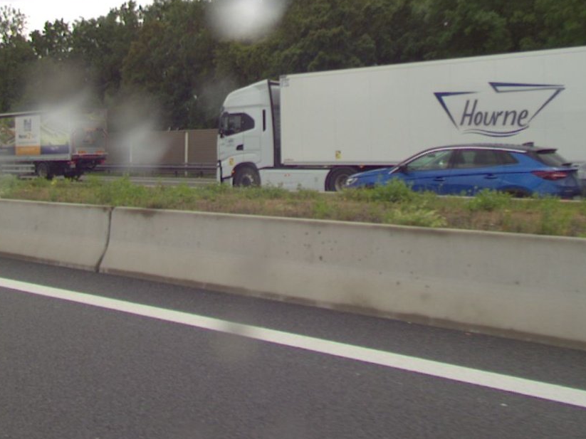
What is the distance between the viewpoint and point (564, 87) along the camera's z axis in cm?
1867

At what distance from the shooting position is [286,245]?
23.8 ft

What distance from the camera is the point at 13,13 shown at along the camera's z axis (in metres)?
65.6

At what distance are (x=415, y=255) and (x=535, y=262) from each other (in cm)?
100

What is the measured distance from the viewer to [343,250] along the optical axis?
6948 mm

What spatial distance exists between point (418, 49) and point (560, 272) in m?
35.2

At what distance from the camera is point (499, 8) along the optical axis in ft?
129

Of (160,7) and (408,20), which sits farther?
(160,7)

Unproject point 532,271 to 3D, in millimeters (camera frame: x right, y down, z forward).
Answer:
(1852, 377, 6012)

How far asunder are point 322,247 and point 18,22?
226 feet

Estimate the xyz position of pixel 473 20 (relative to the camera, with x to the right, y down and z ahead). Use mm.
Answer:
(8770, -9605, 35967)

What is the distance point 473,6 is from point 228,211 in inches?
1204

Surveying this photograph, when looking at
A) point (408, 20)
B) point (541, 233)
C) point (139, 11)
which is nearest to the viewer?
point (541, 233)

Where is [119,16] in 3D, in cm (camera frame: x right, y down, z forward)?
(-1844, -2112, 7276)

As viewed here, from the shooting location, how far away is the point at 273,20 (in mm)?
44083

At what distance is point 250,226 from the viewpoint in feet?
24.8

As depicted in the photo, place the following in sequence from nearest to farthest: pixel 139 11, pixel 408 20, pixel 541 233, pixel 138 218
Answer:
pixel 541 233
pixel 138 218
pixel 408 20
pixel 139 11

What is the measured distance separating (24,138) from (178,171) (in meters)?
9.10

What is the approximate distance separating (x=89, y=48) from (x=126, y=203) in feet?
227

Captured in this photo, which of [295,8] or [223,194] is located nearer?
[223,194]

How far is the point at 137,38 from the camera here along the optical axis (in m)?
61.9

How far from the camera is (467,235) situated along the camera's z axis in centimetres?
633

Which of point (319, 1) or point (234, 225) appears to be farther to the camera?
point (319, 1)
